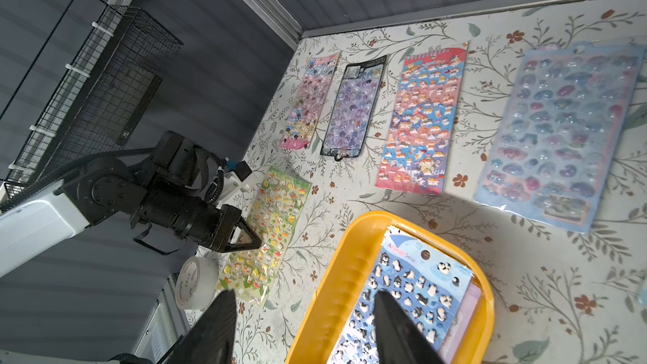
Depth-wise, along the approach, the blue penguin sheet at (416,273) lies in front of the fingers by 15.1 centimetres.
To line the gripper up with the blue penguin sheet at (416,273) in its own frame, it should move 12.3 centimetres to the right and 15.8 centimetres down.
